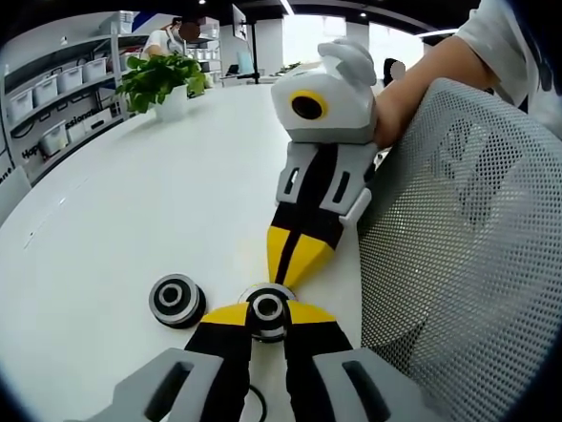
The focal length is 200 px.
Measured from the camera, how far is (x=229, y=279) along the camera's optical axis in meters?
0.157

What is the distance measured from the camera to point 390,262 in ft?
0.563

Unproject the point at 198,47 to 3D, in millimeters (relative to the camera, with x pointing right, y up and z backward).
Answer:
(-1721, 3498, -2976)

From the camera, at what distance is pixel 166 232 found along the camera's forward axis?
19.6 centimetres

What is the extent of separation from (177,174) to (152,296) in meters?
0.227

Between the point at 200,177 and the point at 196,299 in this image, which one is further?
the point at 200,177

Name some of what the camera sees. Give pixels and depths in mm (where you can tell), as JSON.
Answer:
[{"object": "thin black ring", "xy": [259, 408]}, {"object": "small metal wheel", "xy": [266, 306], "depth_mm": 128}]

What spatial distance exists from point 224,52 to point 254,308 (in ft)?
18.936

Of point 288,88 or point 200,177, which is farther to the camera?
point 200,177

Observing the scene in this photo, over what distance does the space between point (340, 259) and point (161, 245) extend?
0.581 feet

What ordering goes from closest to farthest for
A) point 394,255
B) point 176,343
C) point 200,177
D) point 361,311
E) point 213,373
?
point 213,373 < point 176,343 < point 361,311 < point 394,255 < point 200,177

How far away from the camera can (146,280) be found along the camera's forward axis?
5.84 inches

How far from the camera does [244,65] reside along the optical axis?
1606 mm

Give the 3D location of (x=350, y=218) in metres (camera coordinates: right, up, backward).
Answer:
(0.049, -0.005, -0.137)

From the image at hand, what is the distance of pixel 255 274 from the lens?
0.530 ft

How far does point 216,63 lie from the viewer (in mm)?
3429

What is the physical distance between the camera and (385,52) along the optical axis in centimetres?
341.4

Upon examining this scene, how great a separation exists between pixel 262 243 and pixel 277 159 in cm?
17.4
